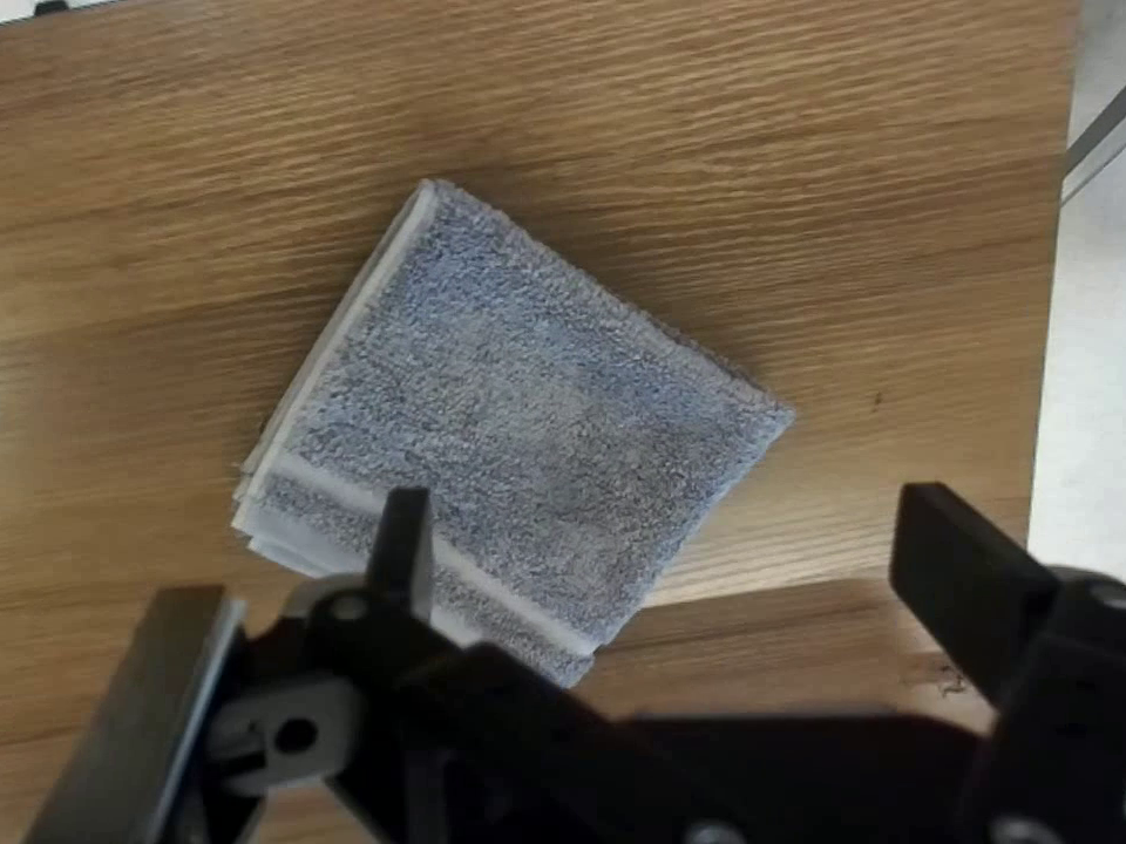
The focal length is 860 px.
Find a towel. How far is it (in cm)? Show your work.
Location: (493, 388)
Edges: (317, 342), (662, 570)
Size in the image = sqrt((662 - 317)^2 + (570 - 342)^2) = 414 px
Physical size: about 17.3 cm
Depth = focal length * physical size / size in the image = 860 * 17.3 / 414 = 35.9 cm
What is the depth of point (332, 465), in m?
0.359
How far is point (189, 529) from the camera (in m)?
0.394
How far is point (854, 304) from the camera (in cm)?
35.2
